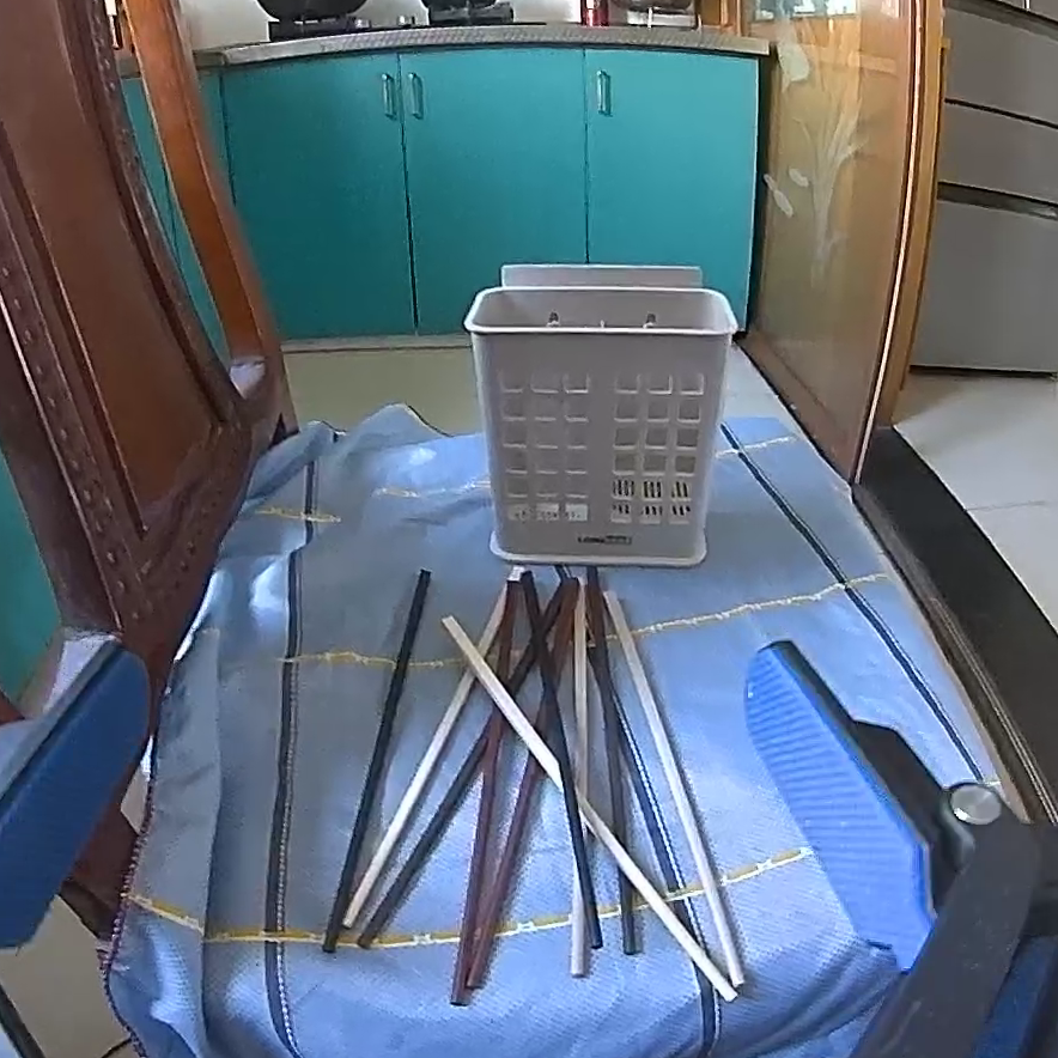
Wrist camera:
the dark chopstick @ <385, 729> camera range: 33.5 centimeters
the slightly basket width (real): 12.8 centimeters
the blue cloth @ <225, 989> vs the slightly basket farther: the slightly basket
